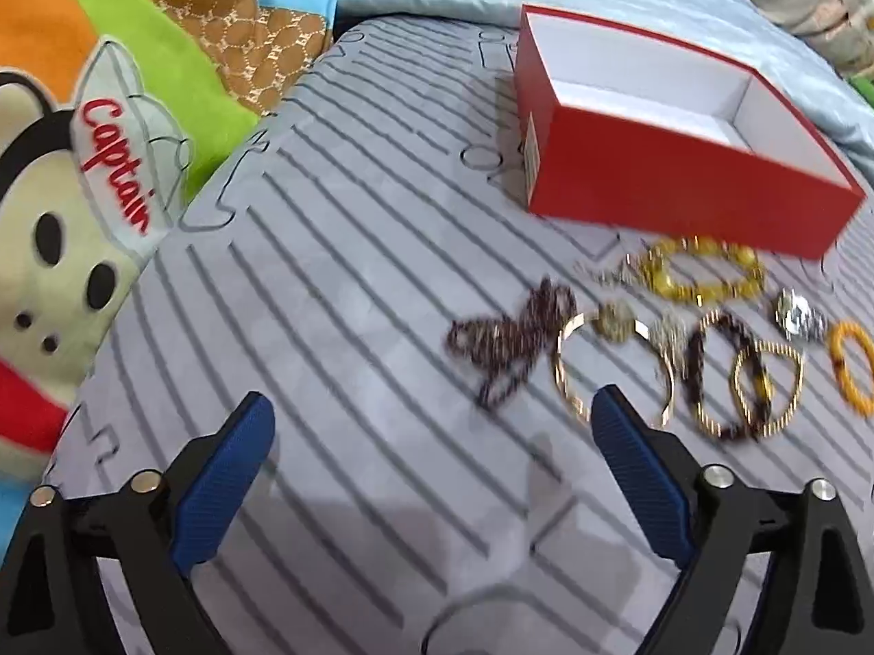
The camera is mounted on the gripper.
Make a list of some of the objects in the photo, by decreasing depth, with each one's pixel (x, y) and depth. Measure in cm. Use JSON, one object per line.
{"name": "gold bangle", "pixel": [650, 268], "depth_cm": 20.3}
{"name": "dark beaded bracelet", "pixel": [733, 328], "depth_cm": 18.5}
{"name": "gold bangle", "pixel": [600, 319], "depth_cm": 18.4}
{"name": "brown beaded necklace", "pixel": [506, 349], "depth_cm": 17.3}
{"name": "red box", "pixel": [622, 125], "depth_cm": 16.8}
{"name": "gold bangle", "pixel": [773, 426], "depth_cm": 14.6}

